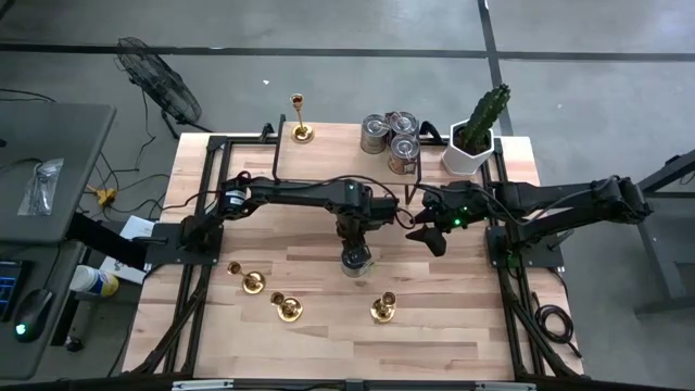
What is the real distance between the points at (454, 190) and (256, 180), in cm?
40.6
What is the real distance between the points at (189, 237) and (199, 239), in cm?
2.5
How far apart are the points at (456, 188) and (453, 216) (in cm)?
9.3
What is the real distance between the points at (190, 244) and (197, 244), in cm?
1.9
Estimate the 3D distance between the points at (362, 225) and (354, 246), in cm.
6.1
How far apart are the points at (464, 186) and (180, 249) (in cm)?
74.6
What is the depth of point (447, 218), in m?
0.79
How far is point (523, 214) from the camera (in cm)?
72.0
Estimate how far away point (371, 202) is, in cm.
78.7
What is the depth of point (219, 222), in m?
0.81
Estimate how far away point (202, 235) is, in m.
0.89
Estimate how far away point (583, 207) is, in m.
0.79
